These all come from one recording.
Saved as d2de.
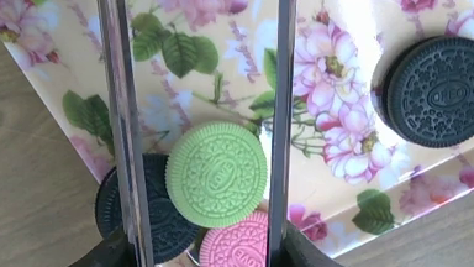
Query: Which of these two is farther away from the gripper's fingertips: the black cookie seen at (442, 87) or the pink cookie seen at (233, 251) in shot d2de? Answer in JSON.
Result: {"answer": "black cookie"}
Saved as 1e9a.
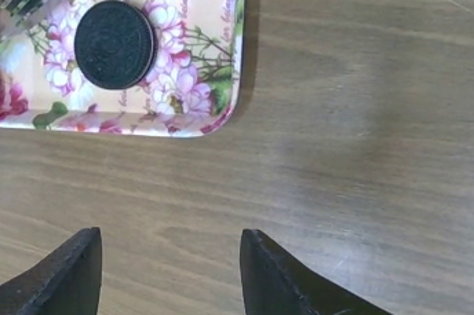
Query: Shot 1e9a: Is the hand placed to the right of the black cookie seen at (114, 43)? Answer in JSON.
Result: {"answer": true}
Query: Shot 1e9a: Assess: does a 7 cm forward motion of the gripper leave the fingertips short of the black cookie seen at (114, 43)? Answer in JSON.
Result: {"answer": true}
